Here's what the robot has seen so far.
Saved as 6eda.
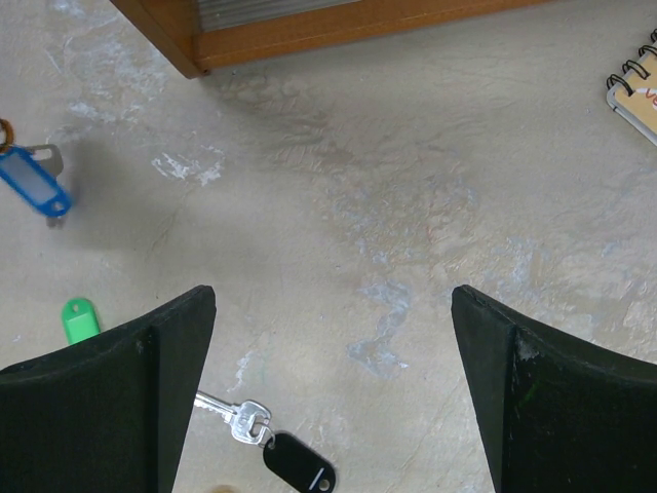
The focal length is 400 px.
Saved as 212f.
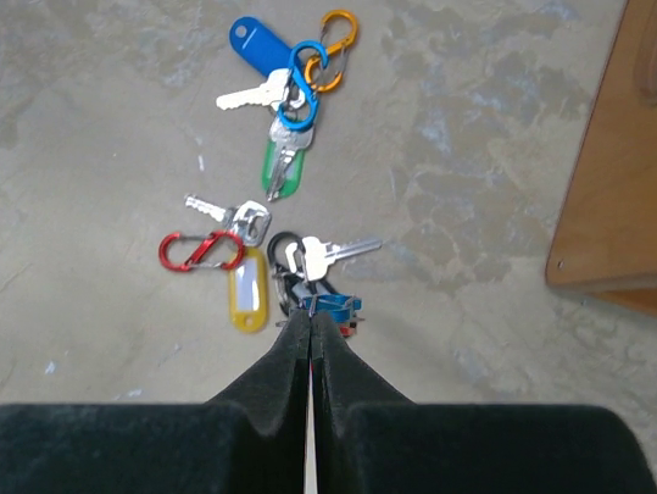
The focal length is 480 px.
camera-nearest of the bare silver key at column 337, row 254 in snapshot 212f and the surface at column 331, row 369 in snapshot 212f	surface at column 331, row 369 in snapshot 212f
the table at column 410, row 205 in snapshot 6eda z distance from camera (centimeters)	25
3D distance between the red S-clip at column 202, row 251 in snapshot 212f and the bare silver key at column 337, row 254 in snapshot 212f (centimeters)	8
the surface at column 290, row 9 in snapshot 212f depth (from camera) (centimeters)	30
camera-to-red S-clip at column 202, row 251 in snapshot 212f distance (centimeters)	27
